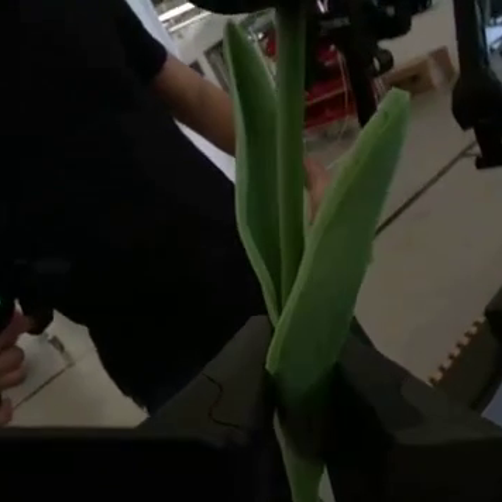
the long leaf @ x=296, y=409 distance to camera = 8.2 cm.
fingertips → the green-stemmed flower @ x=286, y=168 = 4.2 cm.
